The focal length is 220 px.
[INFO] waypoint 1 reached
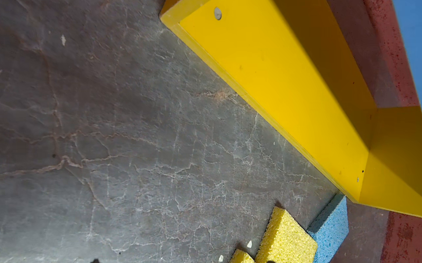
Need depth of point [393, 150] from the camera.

48.2 centimeters

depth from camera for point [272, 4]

26.4 centimeters

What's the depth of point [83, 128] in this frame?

14.2 centimeters

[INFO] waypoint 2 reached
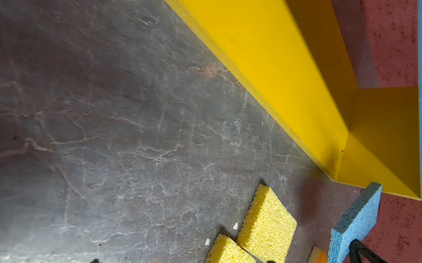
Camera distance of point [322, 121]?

39.5 centimeters

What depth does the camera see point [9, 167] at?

10.4 centimeters

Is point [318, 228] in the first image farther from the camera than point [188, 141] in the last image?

yep

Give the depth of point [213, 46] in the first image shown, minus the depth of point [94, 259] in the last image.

6.8 centimeters

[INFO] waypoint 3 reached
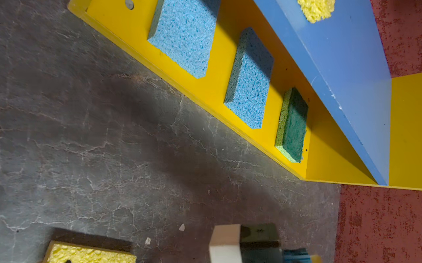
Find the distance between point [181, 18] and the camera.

24.6 centimeters

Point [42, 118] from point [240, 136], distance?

26.6 centimeters

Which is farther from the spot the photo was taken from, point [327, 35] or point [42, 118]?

point [327, 35]

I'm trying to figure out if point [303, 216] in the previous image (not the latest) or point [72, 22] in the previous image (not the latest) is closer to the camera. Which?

point [72, 22] in the previous image (not the latest)

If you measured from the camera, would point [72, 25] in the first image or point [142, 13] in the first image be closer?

point [72, 25] in the first image

